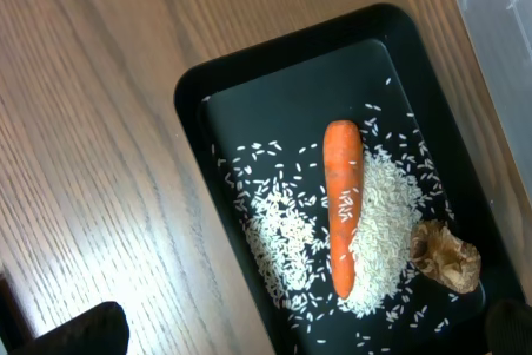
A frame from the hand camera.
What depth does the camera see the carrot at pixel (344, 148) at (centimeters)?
Approximately 29.0 centimeters
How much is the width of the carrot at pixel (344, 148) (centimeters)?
Approximately 2.4 centimeters
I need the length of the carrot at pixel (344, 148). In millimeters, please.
Approximately 137 millimeters
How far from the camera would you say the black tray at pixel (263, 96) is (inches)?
Approximately 12.1 inches
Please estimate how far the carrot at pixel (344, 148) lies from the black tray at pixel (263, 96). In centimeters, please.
Approximately 7.9 centimeters
